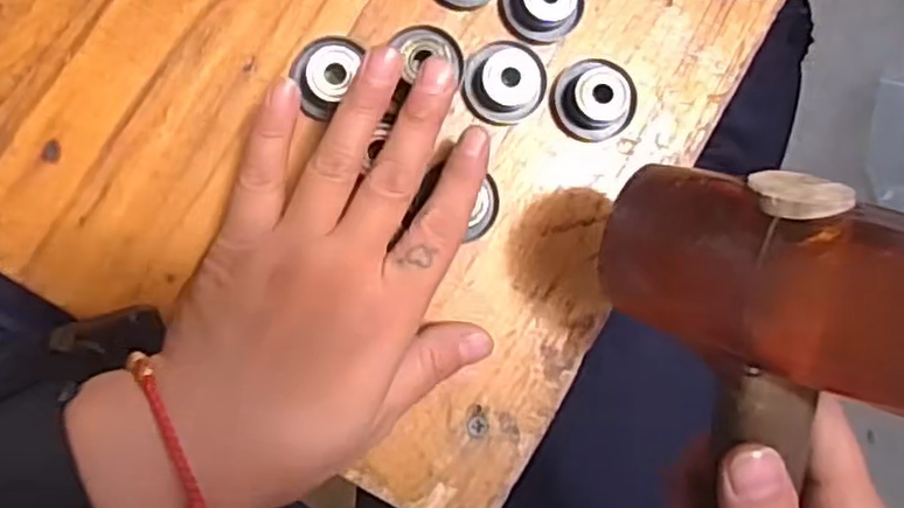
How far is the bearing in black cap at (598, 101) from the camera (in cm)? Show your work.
Endpoints: (549, 102), (637, 102)
True size ≈ 3.5 cm
Apparent size = 637 - 549 = 88 px
Focal length ≈ 790 px
Distance = focal length × true size / apparent size = 790 × 3.5 / 88 = 31.4 cm
